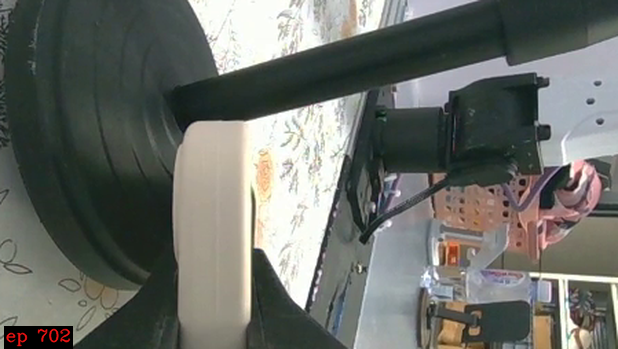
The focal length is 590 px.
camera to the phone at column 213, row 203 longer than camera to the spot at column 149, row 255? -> no
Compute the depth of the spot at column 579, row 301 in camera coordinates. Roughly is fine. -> about 421 cm
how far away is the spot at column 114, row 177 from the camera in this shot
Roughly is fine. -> about 16 cm
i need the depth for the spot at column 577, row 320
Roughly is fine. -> about 411 cm
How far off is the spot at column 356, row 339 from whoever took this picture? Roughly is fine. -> about 53 cm
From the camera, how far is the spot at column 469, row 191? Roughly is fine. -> about 106 cm
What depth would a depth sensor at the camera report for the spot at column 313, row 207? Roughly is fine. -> about 42 cm
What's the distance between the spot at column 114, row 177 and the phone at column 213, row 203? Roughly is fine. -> about 8 cm
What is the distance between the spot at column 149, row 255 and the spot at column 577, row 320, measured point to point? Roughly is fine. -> about 441 cm
